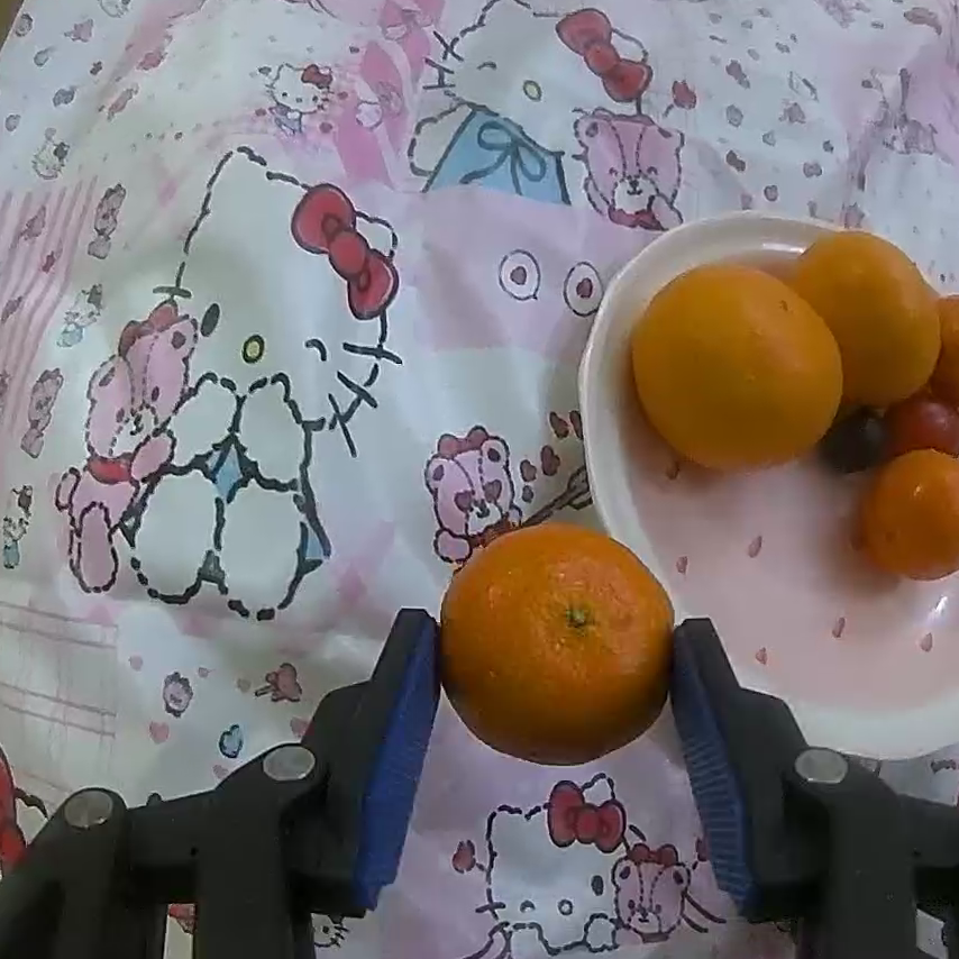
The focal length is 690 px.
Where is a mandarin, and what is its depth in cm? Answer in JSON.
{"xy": [557, 646], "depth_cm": 10.9}
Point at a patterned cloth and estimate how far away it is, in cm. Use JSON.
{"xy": [235, 211], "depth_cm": 18.3}
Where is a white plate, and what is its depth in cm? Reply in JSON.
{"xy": [819, 705], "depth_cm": 17.6}
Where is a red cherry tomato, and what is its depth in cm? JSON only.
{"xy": [928, 425], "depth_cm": 22.2}
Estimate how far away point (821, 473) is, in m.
0.231
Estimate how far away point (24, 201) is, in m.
0.199
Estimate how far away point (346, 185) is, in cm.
20.7
